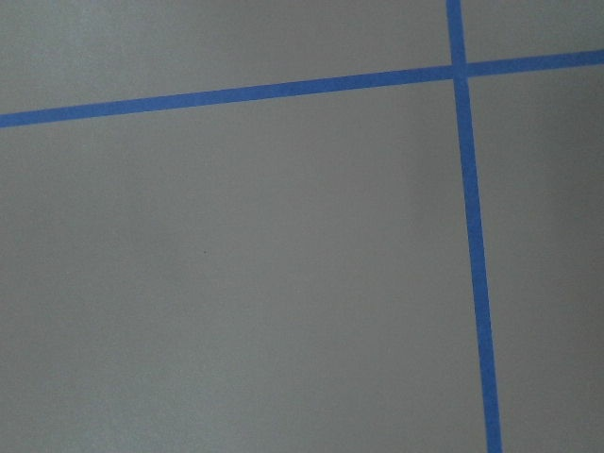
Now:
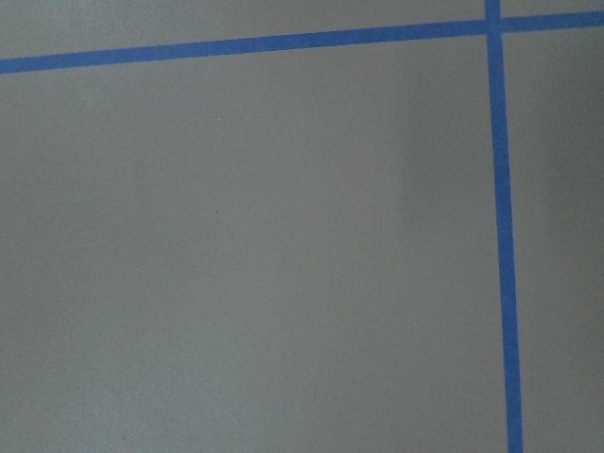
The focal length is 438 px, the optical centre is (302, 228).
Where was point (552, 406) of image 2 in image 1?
[532, 429]
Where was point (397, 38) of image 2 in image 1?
[370, 84]
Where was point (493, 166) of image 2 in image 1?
[464, 201]
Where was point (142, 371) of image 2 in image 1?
[137, 405]
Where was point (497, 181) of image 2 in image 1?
[469, 215]
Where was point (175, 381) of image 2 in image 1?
[169, 414]
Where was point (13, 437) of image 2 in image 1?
out of view
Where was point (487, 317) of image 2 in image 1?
[465, 344]
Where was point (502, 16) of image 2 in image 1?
[467, 61]
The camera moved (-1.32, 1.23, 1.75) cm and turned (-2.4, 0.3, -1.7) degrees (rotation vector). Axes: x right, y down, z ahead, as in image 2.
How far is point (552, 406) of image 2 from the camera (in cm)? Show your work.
Same point in image 1: (532, 429)
Lens distortion: small
Without the rotation = (532, 429) rotated by (2.4, -0.3, 1.7) degrees = (519, 413)
Shift in x = 519 − 552 = -33 px
Pixels from centre = 519 − 302 = 217 px
Depth = (focal length × move right − pixels from centre × move ahead) / shift = (438 × (-1.32) − 217 × 1.75) / (-33) = (-578.16 − 379.75) / (-33) = -957.91 / (-33) = 29.0 cm
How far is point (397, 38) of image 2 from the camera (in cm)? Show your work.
Same point in image 1: (370, 84)
Lens distortion: small
Without the rotation = (370, 84) rotated by (2.4, -0.3, 1.7) degrees = (373, 66)
Shift in y = 66 − 38 = 28 px
Pixels from centre = 66 − 228 = -162 px
Depth = (focal length × move down − pixels from centre × move ahead) / shift = (438 × 1.23 − (-162) × 1.75) / 28 = (538.74 − (-283.5)) / 28 = 822.24 / 28 = 29.4 cm
